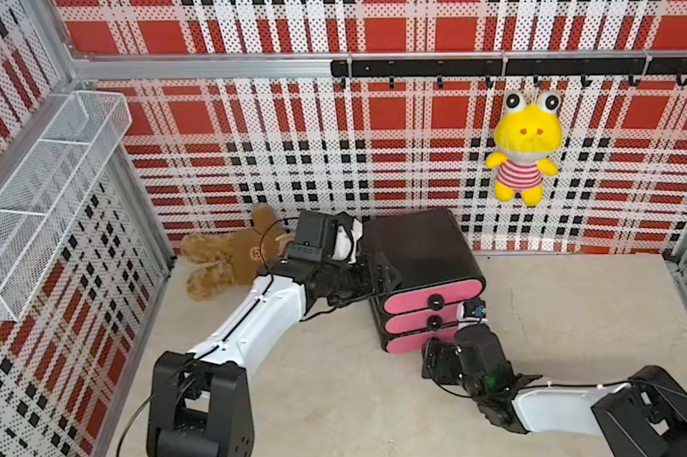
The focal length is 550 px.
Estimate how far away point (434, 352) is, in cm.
91.5
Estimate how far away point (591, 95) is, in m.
0.993
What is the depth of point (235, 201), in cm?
118.8
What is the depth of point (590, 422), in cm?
60.7
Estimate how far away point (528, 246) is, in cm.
127.9
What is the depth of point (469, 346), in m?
0.789
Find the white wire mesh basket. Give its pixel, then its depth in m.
(42, 192), 0.803 m
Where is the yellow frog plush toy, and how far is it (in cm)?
(526, 131), 93.7 cm
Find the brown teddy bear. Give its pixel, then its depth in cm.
(222, 261), 114.8 cm
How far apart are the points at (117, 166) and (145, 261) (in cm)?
23.8
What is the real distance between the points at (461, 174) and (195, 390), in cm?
74.4
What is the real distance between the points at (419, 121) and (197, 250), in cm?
51.0
